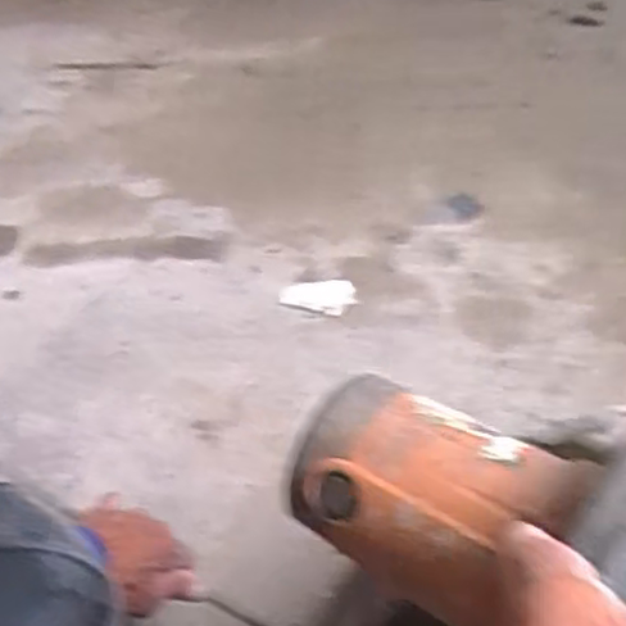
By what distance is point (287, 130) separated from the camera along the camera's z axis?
1.273 m

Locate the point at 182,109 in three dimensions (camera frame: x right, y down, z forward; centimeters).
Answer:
(-18.8, -29.2, 127.3)

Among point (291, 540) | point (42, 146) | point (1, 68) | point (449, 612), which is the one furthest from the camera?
point (1, 68)

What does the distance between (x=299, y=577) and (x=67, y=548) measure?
0.493 meters

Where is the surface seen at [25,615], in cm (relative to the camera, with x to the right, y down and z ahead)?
(-10.4, 10.9, 31.3)

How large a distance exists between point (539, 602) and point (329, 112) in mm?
1125

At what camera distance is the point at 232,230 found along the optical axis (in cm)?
113.0

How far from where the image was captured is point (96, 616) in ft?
1.181

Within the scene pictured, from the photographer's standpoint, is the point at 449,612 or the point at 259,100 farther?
the point at 259,100

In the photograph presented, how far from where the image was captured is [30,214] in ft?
3.855

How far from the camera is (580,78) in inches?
55.52

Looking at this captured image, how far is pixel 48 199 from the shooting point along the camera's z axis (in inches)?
47.19

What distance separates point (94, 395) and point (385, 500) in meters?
0.565

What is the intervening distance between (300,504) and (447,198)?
0.744 m

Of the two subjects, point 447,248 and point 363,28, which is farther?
point 363,28

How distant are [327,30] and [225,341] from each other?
0.727m

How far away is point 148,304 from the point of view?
1050 millimetres

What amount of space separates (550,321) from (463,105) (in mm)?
442

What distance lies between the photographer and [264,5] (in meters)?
1.485

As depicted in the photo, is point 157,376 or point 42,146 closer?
point 157,376

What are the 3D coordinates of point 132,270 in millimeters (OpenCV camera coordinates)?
(-222, -52, 1079)

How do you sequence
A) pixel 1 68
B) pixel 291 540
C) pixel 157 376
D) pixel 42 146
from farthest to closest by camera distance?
pixel 1 68 > pixel 42 146 > pixel 157 376 > pixel 291 540

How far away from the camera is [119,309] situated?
1039mm
